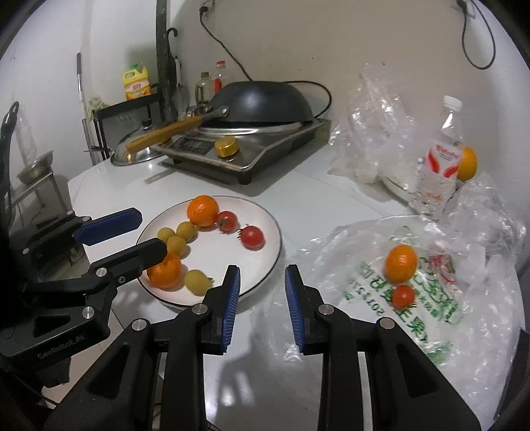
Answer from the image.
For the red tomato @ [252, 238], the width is 0.027 metres.
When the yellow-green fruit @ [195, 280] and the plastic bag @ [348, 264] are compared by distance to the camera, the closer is the yellow-green fruit.
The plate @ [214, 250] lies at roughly 0.245 metres from the camera.
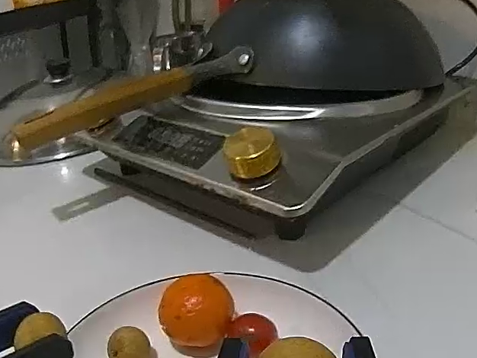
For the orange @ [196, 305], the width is 0.043 metres.
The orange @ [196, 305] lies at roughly 0.253 metres from the camera.
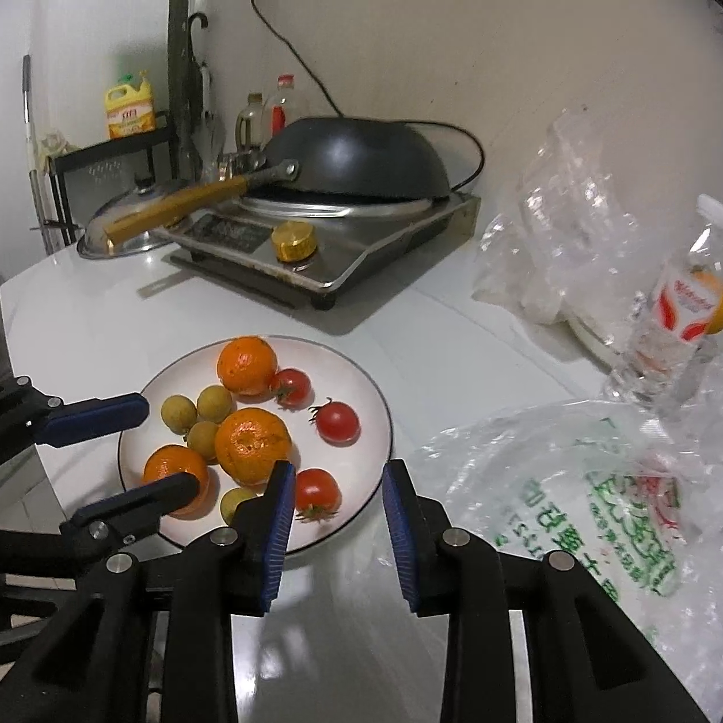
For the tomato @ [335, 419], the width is 0.026 metres.
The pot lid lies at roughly 0.520 metres from the camera.
